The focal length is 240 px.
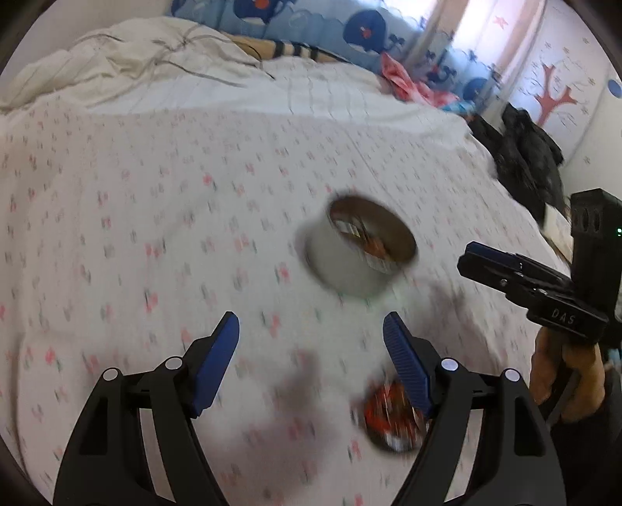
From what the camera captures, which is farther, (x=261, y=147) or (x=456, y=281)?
(x=261, y=147)

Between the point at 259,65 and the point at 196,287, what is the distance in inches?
31.09

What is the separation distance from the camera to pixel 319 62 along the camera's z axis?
722 millimetres

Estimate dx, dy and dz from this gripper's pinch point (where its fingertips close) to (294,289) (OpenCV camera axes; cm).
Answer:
(-1.2, -0.7, 6.3)

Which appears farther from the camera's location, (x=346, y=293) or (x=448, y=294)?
(x=448, y=294)

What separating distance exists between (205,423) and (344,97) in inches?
27.26

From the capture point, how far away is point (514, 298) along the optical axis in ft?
0.40

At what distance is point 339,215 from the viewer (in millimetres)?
242

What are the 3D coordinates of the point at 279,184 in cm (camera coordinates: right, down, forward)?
(-3.5, -8.2, 27.4)

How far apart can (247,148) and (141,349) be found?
0.27 metres

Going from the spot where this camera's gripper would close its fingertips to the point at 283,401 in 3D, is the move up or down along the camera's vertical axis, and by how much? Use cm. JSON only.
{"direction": "down", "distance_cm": 6.4}

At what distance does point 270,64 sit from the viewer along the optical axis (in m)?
0.62

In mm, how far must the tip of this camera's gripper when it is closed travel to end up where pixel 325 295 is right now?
71

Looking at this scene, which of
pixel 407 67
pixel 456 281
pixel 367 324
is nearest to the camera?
pixel 367 324

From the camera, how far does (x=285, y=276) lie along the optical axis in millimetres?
198

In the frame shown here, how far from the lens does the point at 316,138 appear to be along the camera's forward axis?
0.37 metres

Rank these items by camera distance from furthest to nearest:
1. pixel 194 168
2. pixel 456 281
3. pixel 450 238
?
1. pixel 450 238
2. pixel 456 281
3. pixel 194 168

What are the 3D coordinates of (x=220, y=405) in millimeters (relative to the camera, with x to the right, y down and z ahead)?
(-57, 97, 125)

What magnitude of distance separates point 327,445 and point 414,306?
0.15 metres

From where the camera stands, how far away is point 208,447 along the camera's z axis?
0.10 metres

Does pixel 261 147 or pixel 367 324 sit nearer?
pixel 367 324

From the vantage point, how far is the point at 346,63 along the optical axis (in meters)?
0.75

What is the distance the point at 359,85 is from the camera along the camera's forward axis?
2.383 feet

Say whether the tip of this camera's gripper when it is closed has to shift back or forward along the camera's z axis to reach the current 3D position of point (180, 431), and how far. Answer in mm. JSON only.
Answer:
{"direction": "back", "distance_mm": 87}

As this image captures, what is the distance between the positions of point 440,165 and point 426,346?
52.6 centimetres

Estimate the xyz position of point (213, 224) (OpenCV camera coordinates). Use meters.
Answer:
(-0.087, -0.027, 0.204)

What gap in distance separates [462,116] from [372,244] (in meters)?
1.07
